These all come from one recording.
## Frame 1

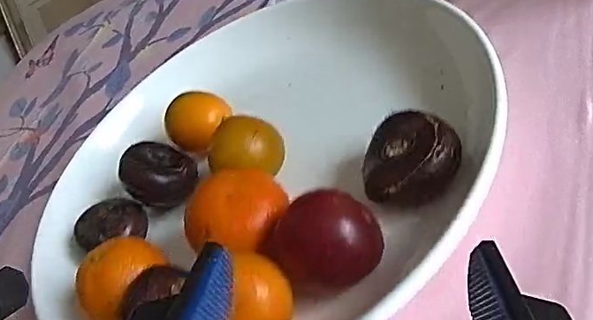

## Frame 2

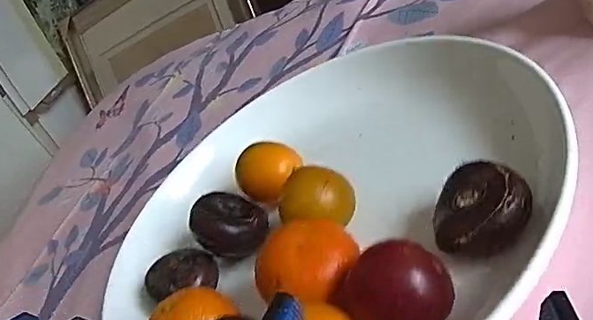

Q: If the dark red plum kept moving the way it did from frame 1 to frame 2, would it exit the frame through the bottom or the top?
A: the bottom
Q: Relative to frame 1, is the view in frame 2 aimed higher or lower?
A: higher
